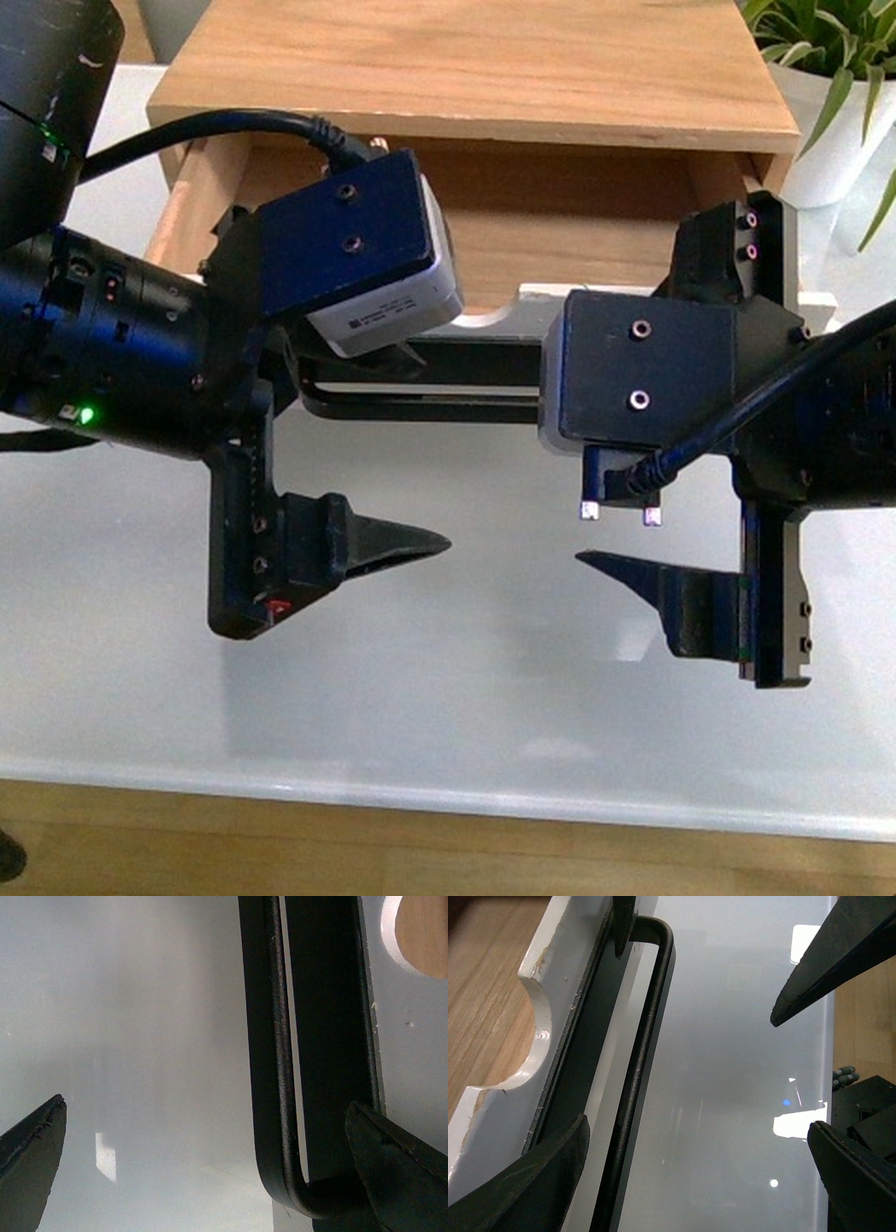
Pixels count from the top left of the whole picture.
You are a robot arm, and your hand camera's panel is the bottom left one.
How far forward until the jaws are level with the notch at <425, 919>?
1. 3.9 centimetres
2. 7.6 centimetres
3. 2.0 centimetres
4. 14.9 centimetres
4. 14.9 centimetres
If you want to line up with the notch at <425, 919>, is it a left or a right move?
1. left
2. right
2. right
